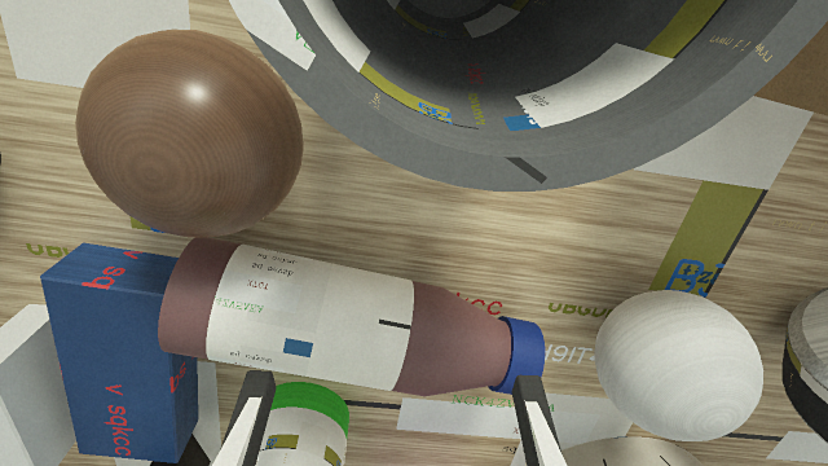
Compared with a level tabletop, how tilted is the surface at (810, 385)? 85 degrees.
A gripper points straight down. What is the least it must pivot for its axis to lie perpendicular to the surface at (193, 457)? 90 degrees.
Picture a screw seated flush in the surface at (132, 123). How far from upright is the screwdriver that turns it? 23 degrees.
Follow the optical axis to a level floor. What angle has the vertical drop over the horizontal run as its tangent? 62 degrees.
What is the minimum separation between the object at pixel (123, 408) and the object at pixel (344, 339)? 0.4 cm.
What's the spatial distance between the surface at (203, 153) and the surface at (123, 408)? 14.1 cm.
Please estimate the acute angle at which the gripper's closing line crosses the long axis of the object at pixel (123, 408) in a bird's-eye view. 80 degrees.
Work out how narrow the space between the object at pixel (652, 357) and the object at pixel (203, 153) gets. 13.1 cm.
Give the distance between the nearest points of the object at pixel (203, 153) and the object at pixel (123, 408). 3.5 cm.
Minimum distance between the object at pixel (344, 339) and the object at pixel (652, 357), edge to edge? 2.5 cm.
